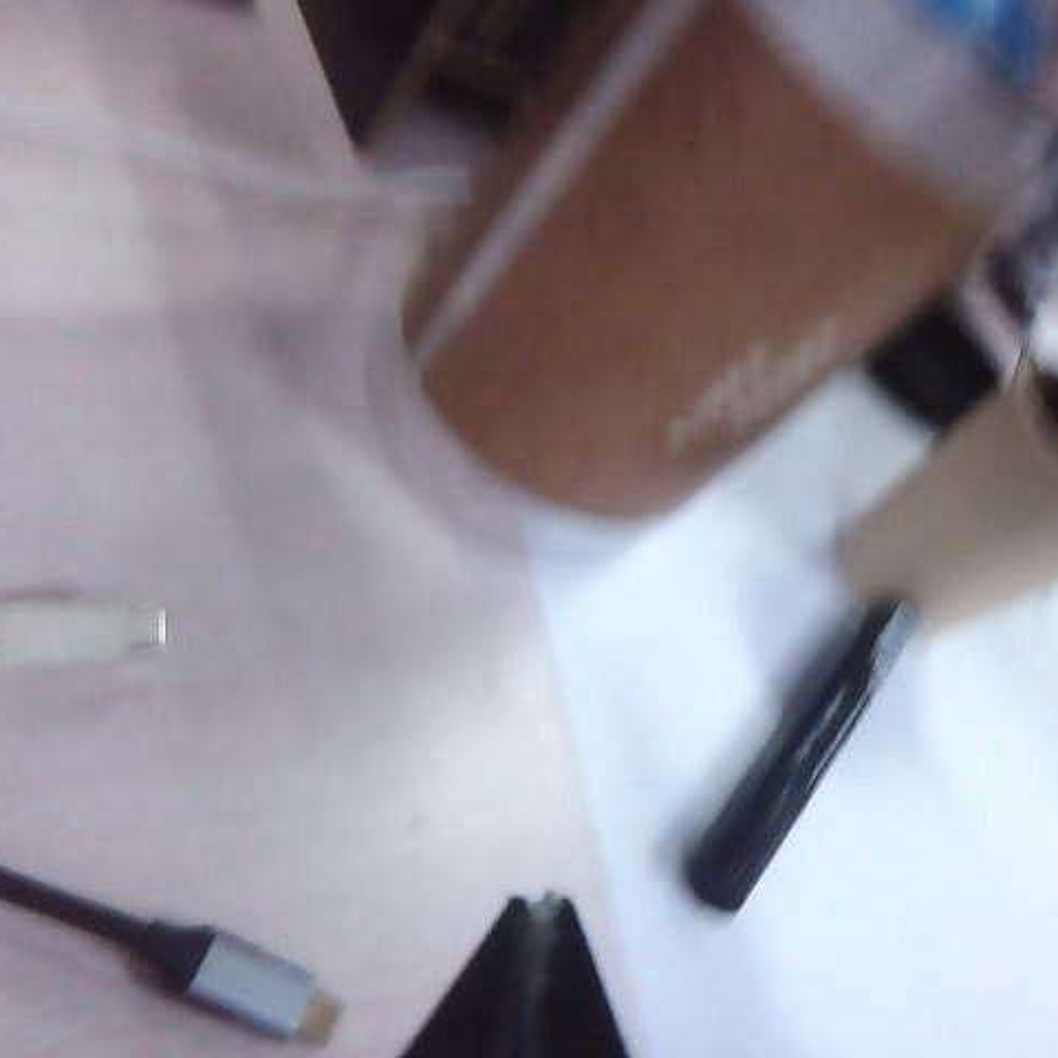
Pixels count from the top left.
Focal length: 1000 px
Does a 0.75 cm opening suffice to grasp the marker across its width?
[1] No
[2] Yes
1
Depth estimate for the paper cup, please.
[1] 30.9 cm
[2] 110.1 cm
[3] 72.1 cm
[4] 47.2 cm
1
Measure the straight-line distance from the marker at (790, 754) to the paper cup at (999, 512).
[1] 10.2 cm
[2] 5.9 cm
[3] 17.6 cm
1
